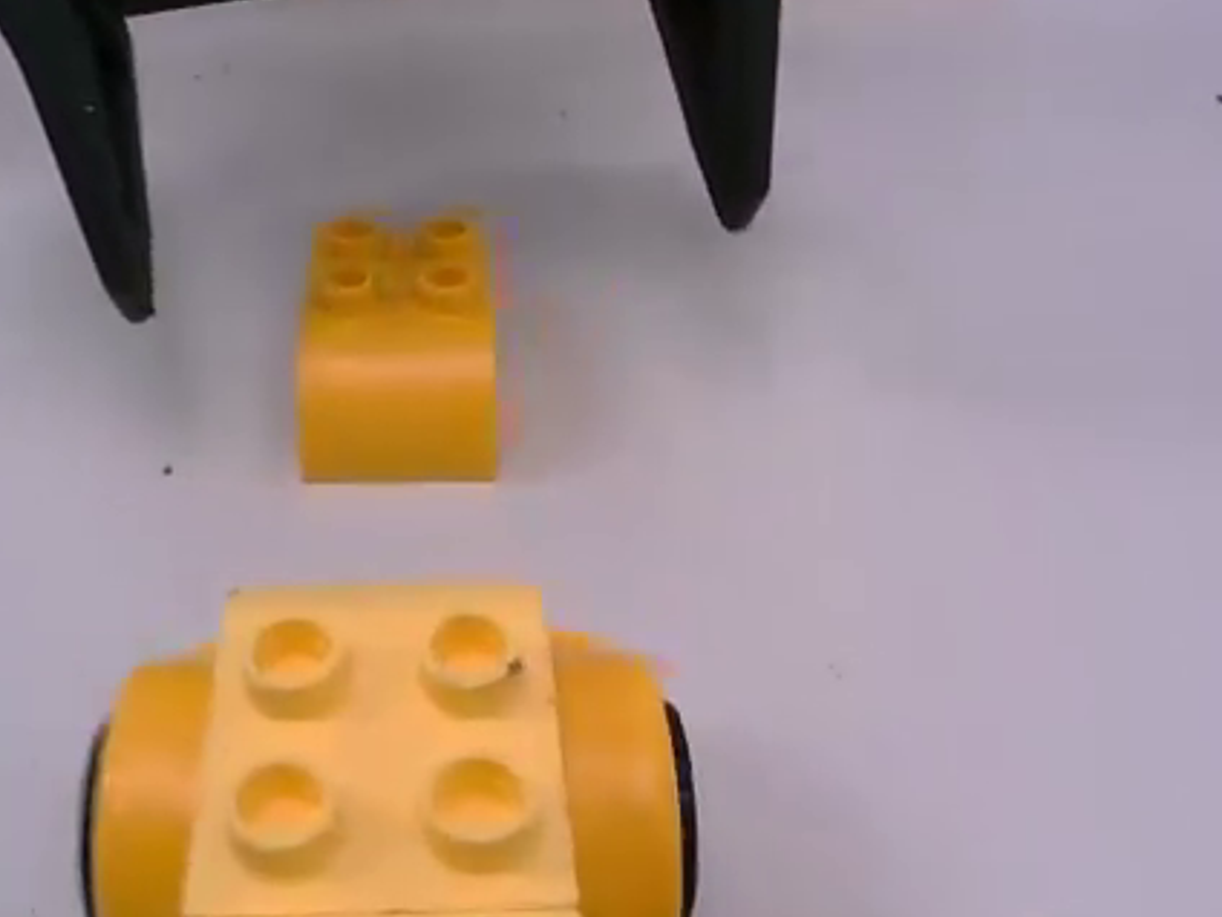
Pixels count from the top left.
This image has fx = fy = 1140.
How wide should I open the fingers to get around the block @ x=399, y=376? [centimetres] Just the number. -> 3.1
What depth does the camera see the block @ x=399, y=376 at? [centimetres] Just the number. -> 17.5
